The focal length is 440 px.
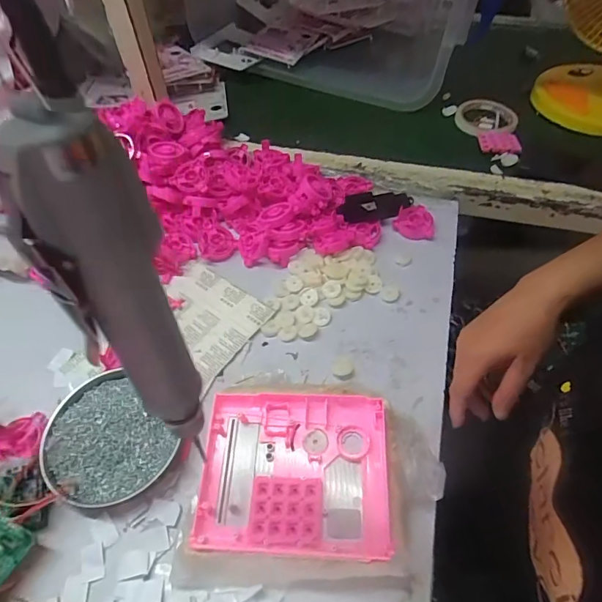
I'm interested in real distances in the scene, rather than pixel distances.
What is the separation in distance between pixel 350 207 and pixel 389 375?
239 millimetres

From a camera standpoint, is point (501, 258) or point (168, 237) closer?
point (168, 237)

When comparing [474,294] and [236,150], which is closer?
[236,150]

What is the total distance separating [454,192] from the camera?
629mm

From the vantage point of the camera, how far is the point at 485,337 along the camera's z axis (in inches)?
16.24

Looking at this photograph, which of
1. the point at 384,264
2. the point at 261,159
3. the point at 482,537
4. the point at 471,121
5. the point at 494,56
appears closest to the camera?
the point at 482,537

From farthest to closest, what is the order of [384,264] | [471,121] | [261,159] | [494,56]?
[494,56], [471,121], [261,159], [384,264]

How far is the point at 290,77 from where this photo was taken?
2.680ft

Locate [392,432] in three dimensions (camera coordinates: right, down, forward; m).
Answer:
(0.085, 0.122, 0.407)

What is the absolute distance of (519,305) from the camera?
410 mm

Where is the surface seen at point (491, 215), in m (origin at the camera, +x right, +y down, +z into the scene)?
(0.287, -0.128, 0.656)

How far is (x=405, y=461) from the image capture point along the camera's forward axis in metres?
0.40

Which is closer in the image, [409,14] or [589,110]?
[589,110]

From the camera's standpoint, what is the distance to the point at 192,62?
0.79 meters

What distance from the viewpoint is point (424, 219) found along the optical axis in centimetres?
59.5

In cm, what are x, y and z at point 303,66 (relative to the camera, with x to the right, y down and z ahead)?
(0.5, -44.5, 82.7)

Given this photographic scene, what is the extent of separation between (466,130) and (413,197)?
0.651 ft

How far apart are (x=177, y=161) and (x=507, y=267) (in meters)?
0.66

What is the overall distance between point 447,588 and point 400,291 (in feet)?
1.01

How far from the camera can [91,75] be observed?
0.81 metres

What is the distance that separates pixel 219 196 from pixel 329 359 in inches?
11.10

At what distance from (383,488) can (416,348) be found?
0.17 metres

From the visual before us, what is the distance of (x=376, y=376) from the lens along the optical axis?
482 mm
